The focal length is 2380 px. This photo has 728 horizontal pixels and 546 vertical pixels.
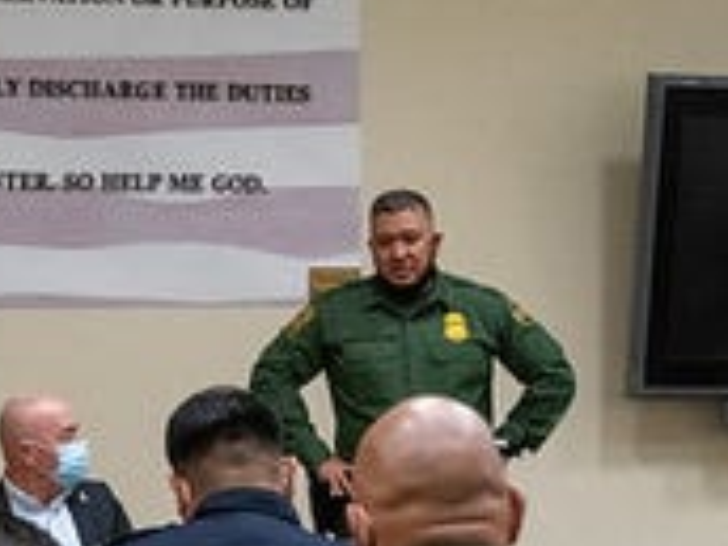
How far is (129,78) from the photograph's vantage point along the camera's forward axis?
266 inches

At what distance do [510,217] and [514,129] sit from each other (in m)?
0.26

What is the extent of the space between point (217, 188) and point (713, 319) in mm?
1535

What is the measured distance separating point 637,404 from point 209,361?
53.1 inches

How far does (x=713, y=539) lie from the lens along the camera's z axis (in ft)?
24.1

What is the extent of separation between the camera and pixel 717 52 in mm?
7374

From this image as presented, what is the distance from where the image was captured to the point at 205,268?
685 cm

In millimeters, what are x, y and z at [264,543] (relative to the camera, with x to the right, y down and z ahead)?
(-152, 416, 3629)

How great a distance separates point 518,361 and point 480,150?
0.82m

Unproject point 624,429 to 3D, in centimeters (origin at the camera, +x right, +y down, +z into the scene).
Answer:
(79, 48, 726)

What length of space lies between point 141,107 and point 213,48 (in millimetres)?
275

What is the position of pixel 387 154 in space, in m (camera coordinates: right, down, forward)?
(0.07, -0.35, 7.02)

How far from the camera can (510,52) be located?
7.15 metres

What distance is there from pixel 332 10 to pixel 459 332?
3.65ft

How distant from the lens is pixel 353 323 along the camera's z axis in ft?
21.2

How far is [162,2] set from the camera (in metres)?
6.80

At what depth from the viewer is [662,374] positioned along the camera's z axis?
23.4ft

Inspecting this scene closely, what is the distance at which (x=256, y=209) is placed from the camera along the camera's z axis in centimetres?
690
